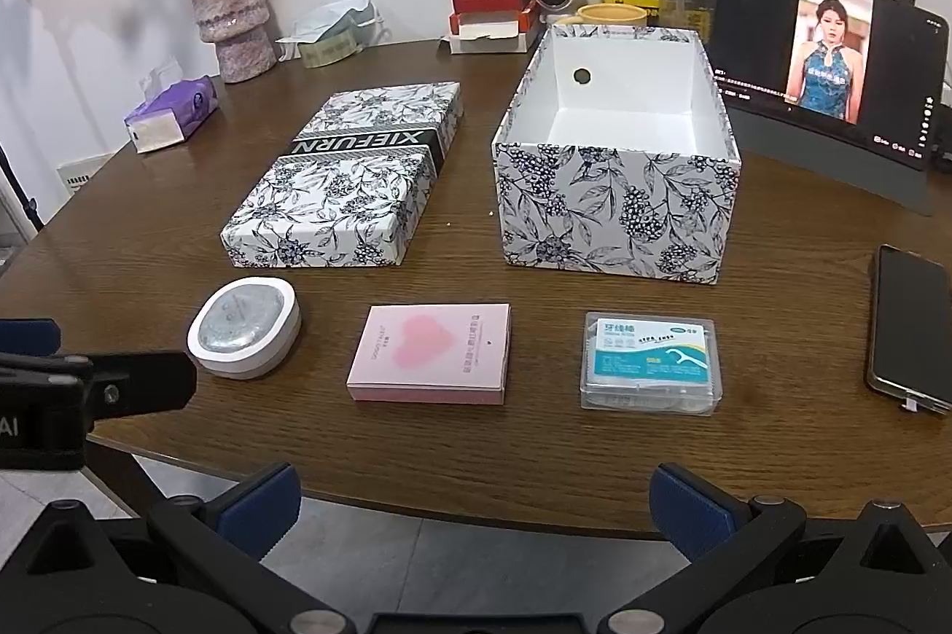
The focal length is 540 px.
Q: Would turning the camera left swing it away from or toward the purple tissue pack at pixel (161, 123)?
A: Toward
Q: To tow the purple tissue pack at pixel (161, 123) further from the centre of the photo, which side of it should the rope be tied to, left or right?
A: Left
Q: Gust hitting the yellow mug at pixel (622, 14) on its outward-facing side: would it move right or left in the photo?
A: Left
